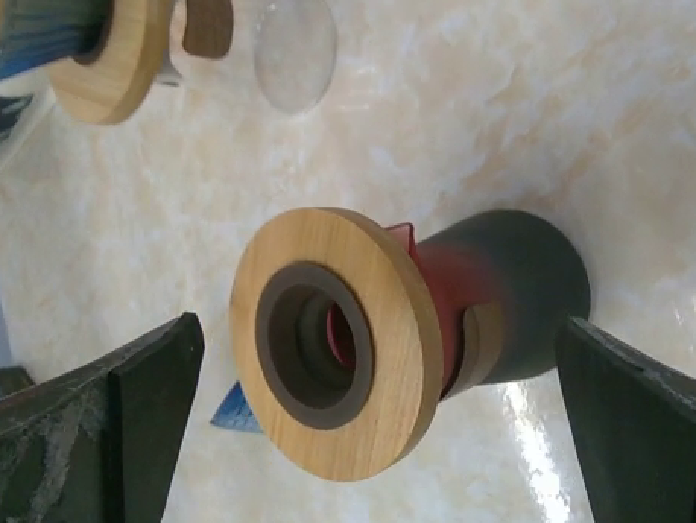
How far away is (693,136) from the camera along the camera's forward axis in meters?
0.249

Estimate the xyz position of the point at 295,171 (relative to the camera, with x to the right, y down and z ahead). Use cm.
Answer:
(-3.7, -6.5, 42.8)

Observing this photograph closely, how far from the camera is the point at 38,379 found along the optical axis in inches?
31.46

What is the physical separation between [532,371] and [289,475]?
9.87 inches

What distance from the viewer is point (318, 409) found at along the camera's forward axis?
0.217 metres

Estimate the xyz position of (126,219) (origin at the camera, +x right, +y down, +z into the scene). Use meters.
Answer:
(-0.217, -0.042, 0.602)

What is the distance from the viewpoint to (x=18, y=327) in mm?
832

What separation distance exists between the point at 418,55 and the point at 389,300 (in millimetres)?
207

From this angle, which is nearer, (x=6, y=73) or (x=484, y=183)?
(x=6, y=73)

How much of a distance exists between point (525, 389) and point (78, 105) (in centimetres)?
28.6

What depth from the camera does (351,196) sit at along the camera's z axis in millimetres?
393

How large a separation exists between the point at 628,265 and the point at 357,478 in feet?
0.535

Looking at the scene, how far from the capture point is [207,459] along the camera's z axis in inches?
21.42

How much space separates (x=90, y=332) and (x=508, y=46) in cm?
56.1

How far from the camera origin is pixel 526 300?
25.7cm

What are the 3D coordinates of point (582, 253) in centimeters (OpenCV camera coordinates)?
(11.8, -0.4, 29.0)

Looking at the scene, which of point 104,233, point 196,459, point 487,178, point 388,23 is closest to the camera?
point 487,178

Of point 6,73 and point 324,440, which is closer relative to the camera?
point 324,440

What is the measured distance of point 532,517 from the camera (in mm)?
324

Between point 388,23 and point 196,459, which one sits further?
point 196,459

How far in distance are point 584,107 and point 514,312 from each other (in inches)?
4.40

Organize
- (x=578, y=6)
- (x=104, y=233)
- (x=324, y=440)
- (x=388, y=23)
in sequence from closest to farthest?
1. (x=324, y=440)
2. (x=578, y=6)
3. (x=388, y=23)
4. (x=104, y=233)

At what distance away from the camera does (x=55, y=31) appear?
277mm
